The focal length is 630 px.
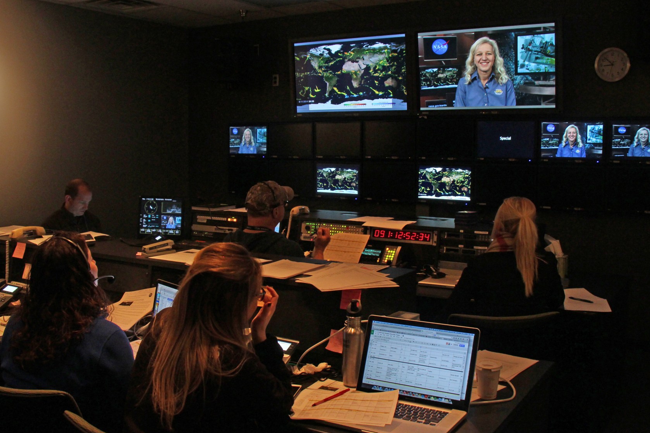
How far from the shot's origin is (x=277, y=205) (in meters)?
3.07

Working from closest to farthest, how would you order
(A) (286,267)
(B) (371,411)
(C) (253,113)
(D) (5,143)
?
(B) (371,411) → (A) (286,267) → (D) (5,143) → (C) (253,113)

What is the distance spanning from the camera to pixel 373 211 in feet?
18.6

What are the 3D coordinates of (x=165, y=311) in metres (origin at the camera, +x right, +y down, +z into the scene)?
(-0.43, 0.26, 1.72)

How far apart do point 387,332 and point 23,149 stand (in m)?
4.46

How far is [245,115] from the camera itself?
21.0 ft

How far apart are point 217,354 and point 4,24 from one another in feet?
15.2

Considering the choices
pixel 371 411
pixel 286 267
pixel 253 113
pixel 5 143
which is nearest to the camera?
pixel 371 411

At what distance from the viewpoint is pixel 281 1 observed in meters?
5.41

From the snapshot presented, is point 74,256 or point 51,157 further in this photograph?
point 51,157

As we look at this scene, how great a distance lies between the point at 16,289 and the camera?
11.1 ft

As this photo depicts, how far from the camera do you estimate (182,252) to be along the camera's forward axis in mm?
3113

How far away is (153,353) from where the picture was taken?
1653mm

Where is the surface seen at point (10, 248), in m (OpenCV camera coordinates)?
(-1.81, 0.18, 3.68)

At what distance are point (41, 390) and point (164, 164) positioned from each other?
5.03 m

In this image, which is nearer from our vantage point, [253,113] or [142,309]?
[142,309]

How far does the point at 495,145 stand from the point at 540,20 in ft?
3.26

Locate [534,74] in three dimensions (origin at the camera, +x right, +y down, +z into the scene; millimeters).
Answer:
(1514, -1029, 4513)

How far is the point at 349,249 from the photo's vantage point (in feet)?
11.5

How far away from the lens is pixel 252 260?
1.74 metres

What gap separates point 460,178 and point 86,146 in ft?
11.0

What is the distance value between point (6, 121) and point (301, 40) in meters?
2.51

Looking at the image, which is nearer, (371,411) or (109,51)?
(371,411)
